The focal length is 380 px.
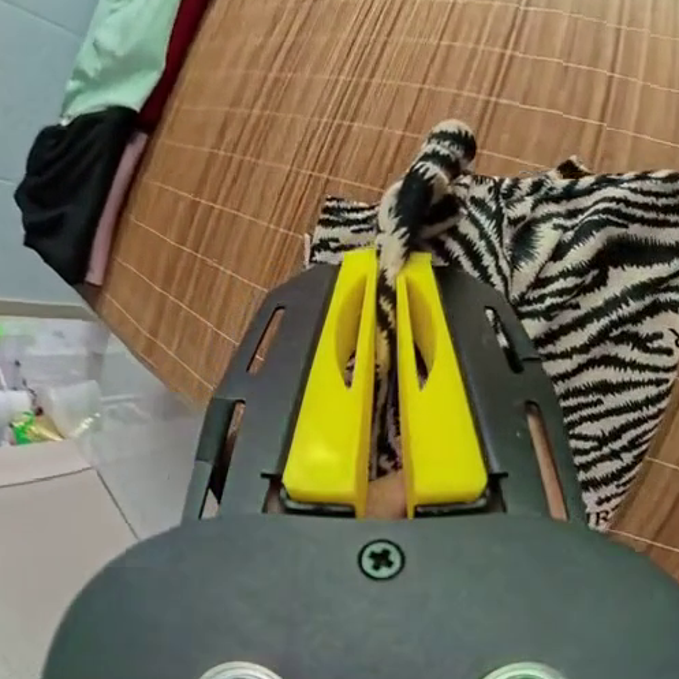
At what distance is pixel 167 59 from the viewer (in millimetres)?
379

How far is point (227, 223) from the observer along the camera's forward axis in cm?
35.6

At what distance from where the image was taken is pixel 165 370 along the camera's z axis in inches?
16.52

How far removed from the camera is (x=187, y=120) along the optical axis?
38.8 cm

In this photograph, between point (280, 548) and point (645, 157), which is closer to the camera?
point (280, 548)

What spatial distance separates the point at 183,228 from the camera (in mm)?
392

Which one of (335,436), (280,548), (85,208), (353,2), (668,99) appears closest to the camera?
(280,548)

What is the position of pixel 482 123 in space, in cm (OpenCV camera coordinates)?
(10.0, -15.1, 22.7)

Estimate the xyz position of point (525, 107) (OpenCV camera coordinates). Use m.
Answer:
(0.127, -0.158, 0.210)

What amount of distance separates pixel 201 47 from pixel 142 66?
0.081 metres

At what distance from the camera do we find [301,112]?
0.305 m

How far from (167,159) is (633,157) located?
1.560 ft

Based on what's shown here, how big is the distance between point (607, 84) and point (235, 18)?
1.356 ft

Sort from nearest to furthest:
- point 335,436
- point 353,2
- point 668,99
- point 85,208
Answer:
point 335,436 → point 668,99 → point 353,2 → point 85,208

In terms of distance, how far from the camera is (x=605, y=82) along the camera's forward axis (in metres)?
0.177

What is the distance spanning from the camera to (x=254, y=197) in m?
0.336

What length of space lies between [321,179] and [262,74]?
0.499 feet

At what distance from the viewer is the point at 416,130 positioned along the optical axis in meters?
0.254

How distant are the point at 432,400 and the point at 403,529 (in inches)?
1.16

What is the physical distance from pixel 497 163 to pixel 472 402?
0.712 ft

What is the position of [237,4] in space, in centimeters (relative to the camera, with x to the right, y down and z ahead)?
(-14.3, -39.4, 34.3)

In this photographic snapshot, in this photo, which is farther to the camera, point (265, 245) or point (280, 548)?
point (265, 245)

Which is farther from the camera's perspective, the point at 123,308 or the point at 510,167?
the point at 123,308
